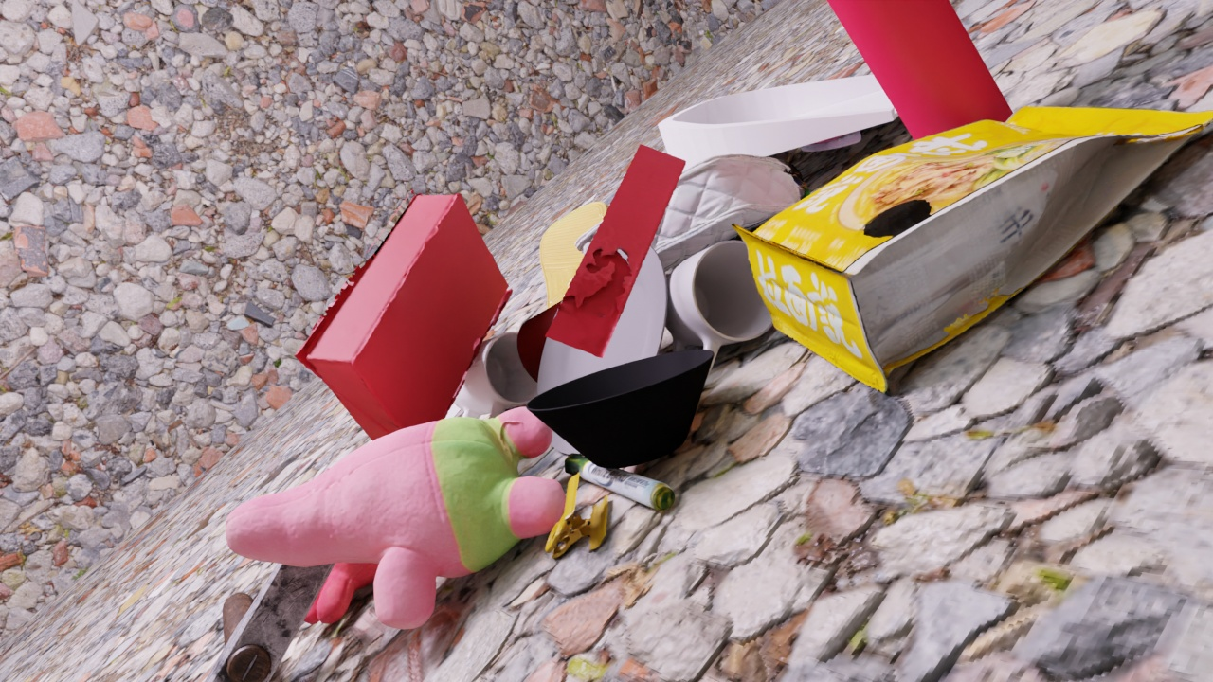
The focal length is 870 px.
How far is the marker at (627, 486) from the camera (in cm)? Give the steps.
Opposite edges: (565, 459), (674, 502)
Actual size across the view ≈ 7.5 cm
Size in the image = √((674 − 565)² + (502 − 459)²) = 117 px
Distance from the camera = focal length × actual size / size in the image = 870 × 7.5 / 117 = 55.8 cm
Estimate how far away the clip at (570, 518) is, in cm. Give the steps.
Opposite edges: (580, 476), (550, 555)
Actual size across the view ≈ 5.2 cm
Size in the image = √((580 − 550)² + (555 − 476)²) = 85 px
Distance from the camera = focal length × actual size / size in the image = 870 × 5.2 / 85 = 53.2 cm
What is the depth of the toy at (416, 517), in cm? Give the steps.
Opposite edges: (245, 556), (536, 417)
Actual size across the view ≈ 22.5 cm
Size in the image = √((536 − 245)² + (556 − 417)²) = 322 px
Distance from the camera = focal length × actual size / size in the image = 870 × 22.5 / 322 = 60.8 cm
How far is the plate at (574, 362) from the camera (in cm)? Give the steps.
Opposite edges: (656, 252), (537, 394)
Actual size across the view ≈ 14.7 cm
Size in the image = √((656 − 537)² + (394 − 252)²) = 185 px
Distance from the camera = focal length × actual size / size in the image = 870 × 14.7 / 185 = 69.1 cm
